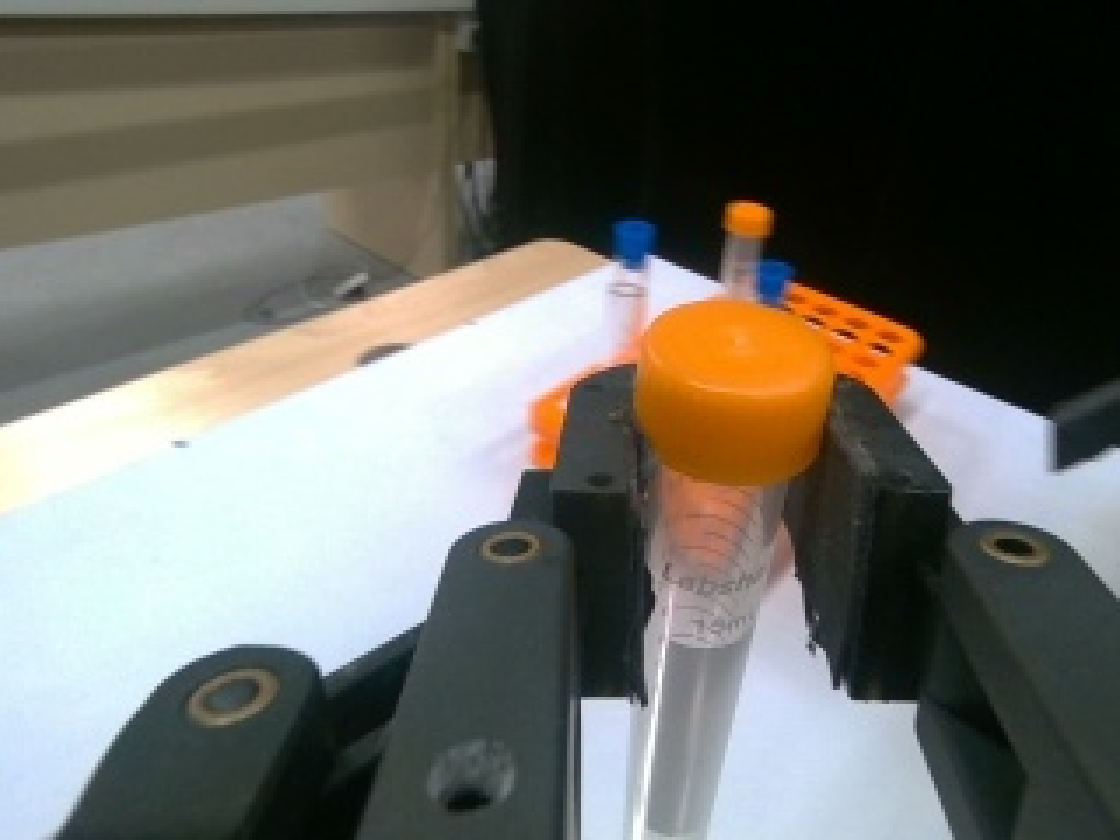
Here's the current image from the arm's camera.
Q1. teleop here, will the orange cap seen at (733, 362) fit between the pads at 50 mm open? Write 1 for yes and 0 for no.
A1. 1

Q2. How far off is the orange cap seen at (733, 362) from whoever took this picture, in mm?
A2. I'd estimate 88 mm.

